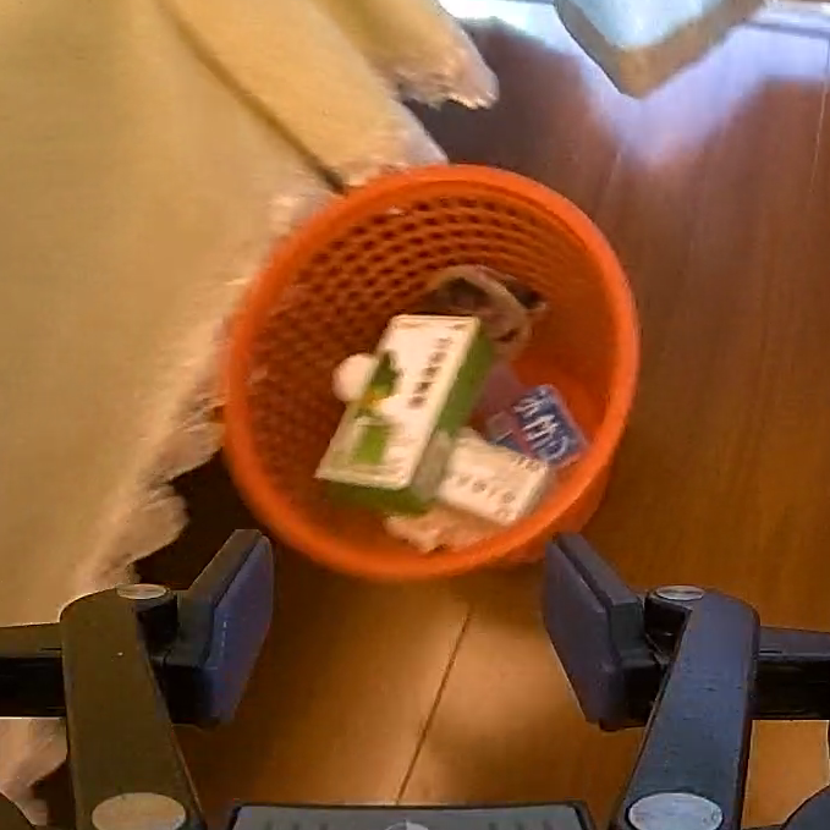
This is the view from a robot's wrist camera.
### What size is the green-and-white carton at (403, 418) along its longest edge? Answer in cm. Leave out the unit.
10.7

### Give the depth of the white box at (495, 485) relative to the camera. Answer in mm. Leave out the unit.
434

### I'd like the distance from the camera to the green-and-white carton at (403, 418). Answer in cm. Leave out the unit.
45.4

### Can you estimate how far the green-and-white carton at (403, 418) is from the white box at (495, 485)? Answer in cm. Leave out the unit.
5.7

